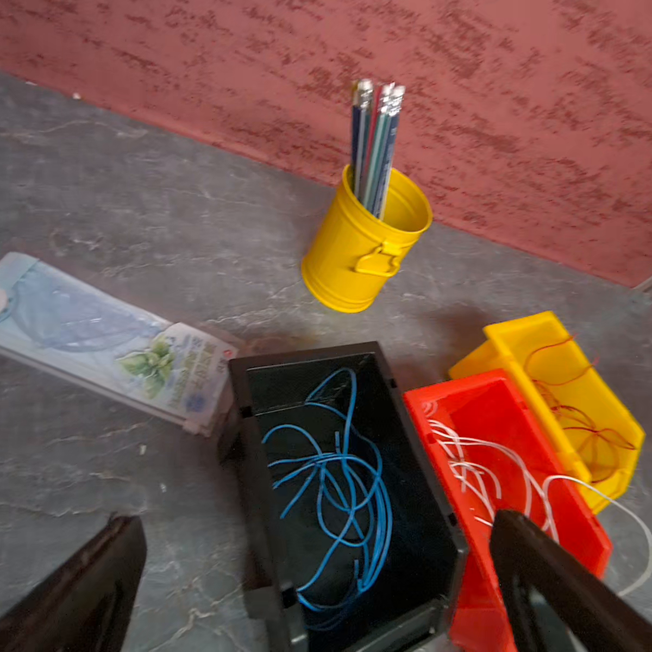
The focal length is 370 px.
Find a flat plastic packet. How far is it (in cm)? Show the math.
Location: (82, 333)
Endpoints: (67, 379), (102, 291)
Span in the image = √((102 − 67)² + (379 − 291)²) = 95 px
Real span ≈ 7.4 cm
Distance from the camera = focal length × real span / span in the image = 370 × 7.4 / 95 = 28.8 cm
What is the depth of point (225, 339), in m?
0.33
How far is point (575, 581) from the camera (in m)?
0.07
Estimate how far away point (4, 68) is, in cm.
42.3
